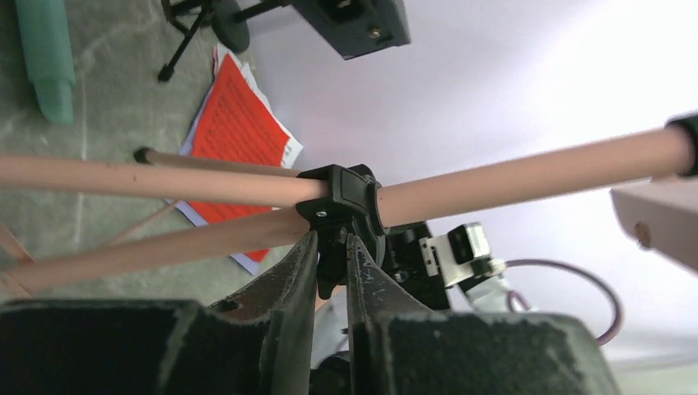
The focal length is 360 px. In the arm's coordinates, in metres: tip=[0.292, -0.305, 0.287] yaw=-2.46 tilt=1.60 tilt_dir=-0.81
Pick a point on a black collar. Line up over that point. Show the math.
Black collar: at (342, 198)
Where the gripper would land: (333, 241)
Error right in the image ~ -0.016 m (as if seen from straight overhead; perspective puts the point's pixel right of the landing spot)
Error up in the image ~ 0.008 m
Image right, in the arm's axes = (cos(yaw), sin(yaw)) = (cos(-2.46), sin(-2.46)) = (-0.777, -0.630)
Image up, in the arm's axes = (-sin(yaw), cos(yaw)) = (0.630, -0.777)
Move = error right * image right + error up * image up = -0.016 * (-0.777, -0.630) + 0.008 * (0.630, -0.777) = (0.017, 0.004) m
Target = tip + move = (0.292, -0.305) + (0.017, 0.004) = (0.309, -0.301) m
Length of the move = sqrt(0.017**2 + 0.004**2) = 0.017 m
Lined up before moving (within 0.02 m)? 0.017 < 0.02, so yes
